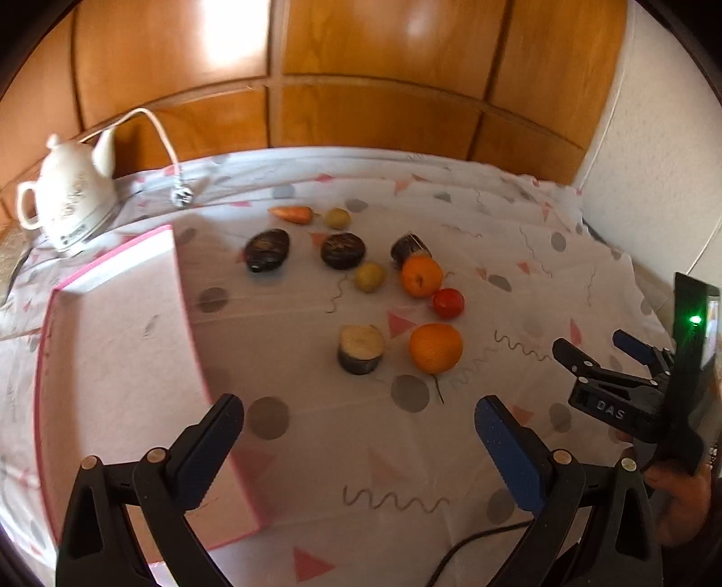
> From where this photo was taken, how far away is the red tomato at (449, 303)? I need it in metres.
0.238 meters or so.
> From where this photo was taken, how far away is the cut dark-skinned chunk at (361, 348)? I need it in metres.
0.192 meters or so.
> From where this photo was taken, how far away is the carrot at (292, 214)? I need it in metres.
0.303 meters or so.
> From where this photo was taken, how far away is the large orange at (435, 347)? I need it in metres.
0.192 meters or so.
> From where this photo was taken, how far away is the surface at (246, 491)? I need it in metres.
0.137 meters or so.
